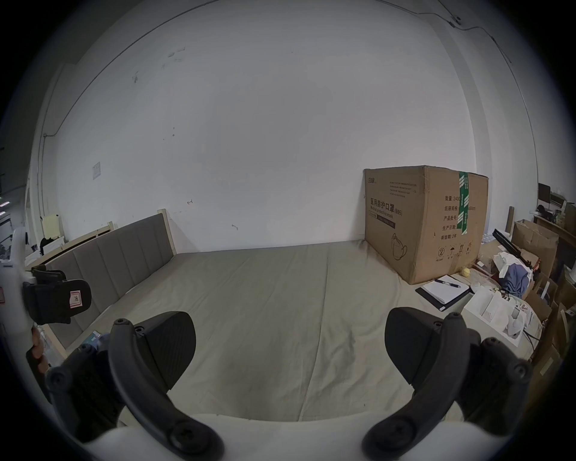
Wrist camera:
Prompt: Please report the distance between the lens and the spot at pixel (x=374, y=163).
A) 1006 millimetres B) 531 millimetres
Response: A

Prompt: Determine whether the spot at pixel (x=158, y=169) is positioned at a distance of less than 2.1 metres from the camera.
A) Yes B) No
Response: A

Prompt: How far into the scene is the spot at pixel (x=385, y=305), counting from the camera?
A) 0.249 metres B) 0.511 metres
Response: B

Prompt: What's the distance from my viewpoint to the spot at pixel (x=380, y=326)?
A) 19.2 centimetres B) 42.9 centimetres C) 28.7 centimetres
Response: B

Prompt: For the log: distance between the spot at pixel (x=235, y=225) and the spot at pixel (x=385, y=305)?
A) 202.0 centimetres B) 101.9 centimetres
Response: B

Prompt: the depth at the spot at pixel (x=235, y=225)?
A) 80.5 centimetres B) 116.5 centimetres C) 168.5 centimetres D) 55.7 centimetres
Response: B

